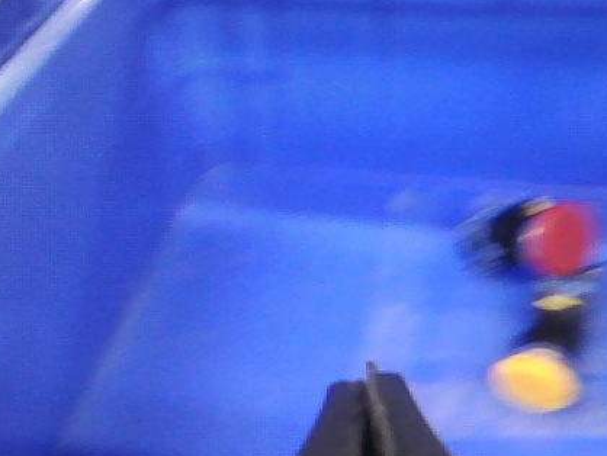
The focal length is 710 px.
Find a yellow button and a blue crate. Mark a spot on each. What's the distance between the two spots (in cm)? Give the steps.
Yellow button: pixel (535, 379), depth ≈ 34.9 cm
Blue crate: pixel (192, 209), depth ≈ 47.8 cm
Difference across the image ≈ 21.5 cm
Depth difference = 47.8 - 34.9 = 12.9 cm
Straight-line distance = sqrt(difference across the image^2 + depth difference^2) = sqrt(21.5^2 + 12.9^2) = 25.1 cm
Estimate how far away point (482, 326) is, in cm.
40.3
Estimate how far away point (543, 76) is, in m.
0.409
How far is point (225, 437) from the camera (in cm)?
36.5
